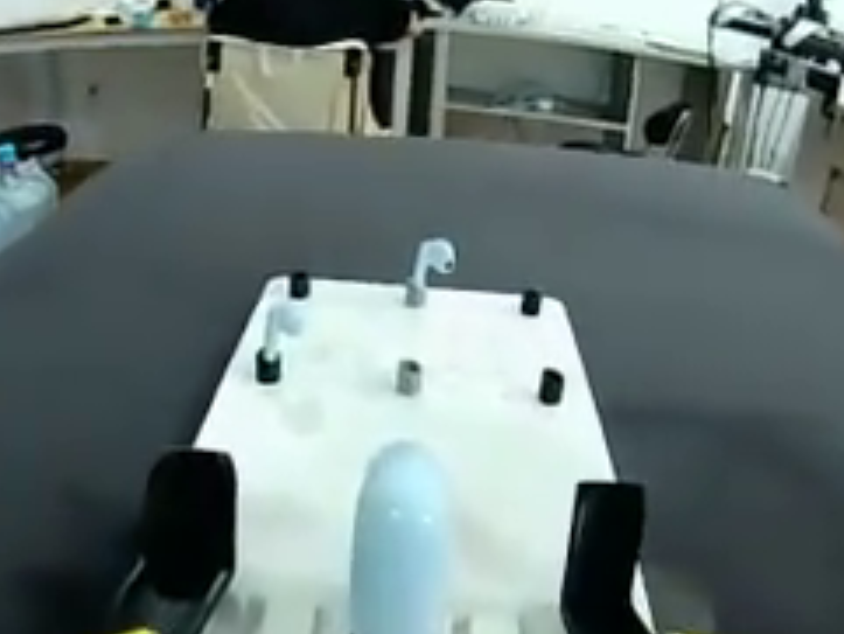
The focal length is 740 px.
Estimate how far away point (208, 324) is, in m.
0.36
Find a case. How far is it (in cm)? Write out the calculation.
Pixel: (400, 555)
Endpoints: (350, 548), (448, 555)
Apparent size = sqrt((448 - 350)^2 + (555 - 548)^2) = 98 px
Actual size ≈ 2.3 cm
Distance = focal length * actual size / apparent size = 740 * 2.3 / 98 = 17.4 cm
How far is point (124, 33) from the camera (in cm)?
208.1
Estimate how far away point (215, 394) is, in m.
0.30
